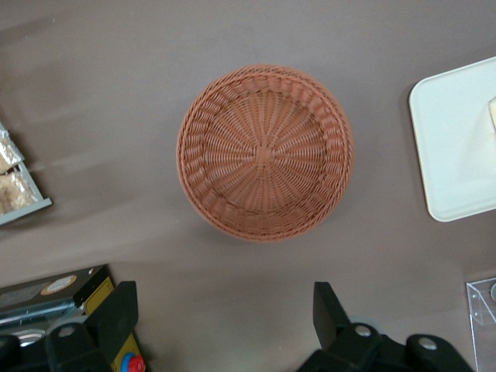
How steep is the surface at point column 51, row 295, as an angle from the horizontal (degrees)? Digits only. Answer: 90
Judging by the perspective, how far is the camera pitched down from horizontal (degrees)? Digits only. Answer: 77
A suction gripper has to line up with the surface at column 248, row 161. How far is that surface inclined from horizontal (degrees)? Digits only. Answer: 1
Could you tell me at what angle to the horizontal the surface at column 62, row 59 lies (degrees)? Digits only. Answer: 0
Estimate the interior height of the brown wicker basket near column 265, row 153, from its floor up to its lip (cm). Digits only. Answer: 5
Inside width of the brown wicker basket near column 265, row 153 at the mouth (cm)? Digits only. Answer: 27
